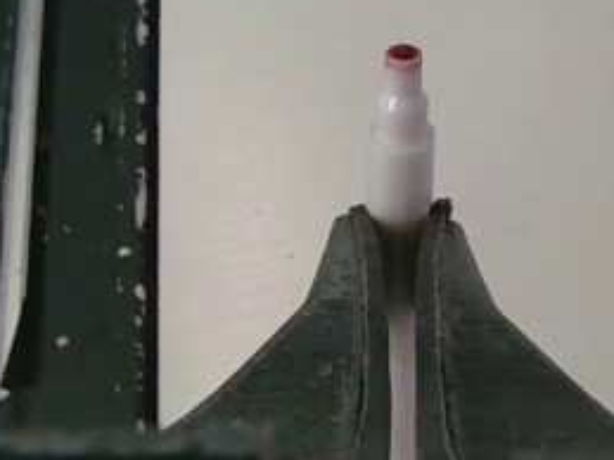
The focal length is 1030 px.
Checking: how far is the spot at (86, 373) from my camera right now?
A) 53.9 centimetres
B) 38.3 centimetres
B
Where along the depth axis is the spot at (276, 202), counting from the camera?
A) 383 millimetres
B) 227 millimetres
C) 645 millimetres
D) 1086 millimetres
A
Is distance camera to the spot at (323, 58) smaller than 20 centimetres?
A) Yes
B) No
B
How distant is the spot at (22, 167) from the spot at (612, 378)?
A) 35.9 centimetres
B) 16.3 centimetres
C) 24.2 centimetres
C
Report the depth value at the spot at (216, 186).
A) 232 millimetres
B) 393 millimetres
B
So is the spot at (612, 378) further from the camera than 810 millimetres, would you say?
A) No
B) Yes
A
